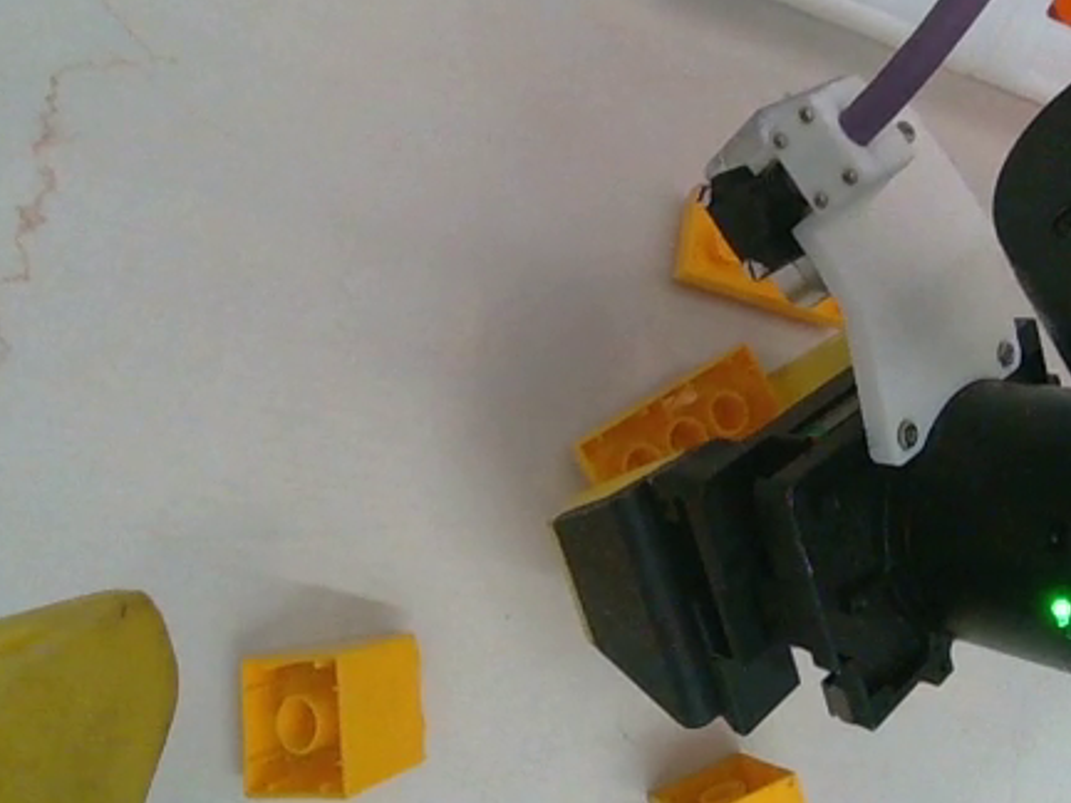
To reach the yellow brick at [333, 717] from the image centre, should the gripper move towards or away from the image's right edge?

away from

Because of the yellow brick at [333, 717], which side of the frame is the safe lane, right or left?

right

